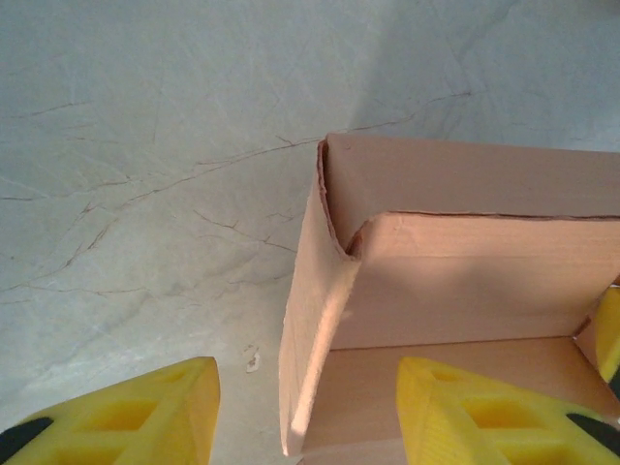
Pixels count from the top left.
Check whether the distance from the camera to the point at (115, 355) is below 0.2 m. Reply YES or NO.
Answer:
YES
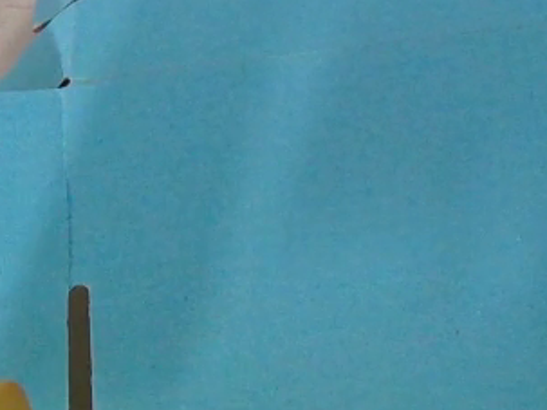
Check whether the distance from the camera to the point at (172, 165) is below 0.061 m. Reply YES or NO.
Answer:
NO
